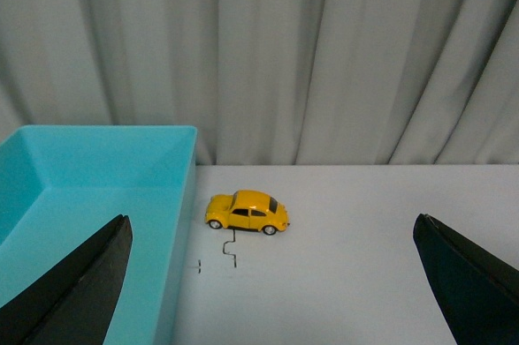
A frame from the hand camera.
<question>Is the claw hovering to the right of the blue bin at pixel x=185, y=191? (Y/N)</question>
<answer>Y.</answer>
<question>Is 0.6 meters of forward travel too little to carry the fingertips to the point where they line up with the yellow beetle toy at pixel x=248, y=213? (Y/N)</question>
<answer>N.</answer>
